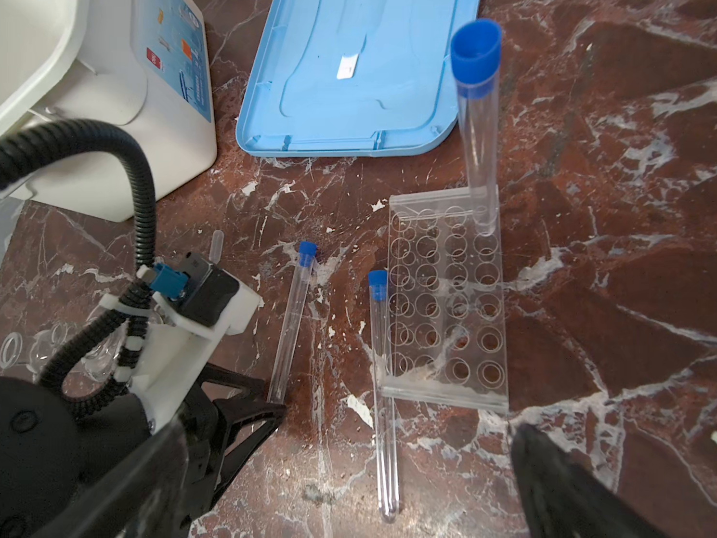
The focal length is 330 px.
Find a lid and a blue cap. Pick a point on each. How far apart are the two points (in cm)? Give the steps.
Lid: at (351, 73), depth ≈ 33.5 cm
Blue cap: at (476, 41), depth ≈ 10.8 cm
Offset in the image plane ≈ 11.2 cm
Depth offset = 33.5 - 10.8 = 22.7 cm
Total distance = √(offset in the image plane² + depth offset²) = √(11.2² + 22.7²) = 25.3 cm
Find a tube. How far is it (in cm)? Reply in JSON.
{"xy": [306, 250], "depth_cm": 29.4}
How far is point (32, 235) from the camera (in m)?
0.56
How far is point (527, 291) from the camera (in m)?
0.22
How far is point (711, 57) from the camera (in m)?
0.21
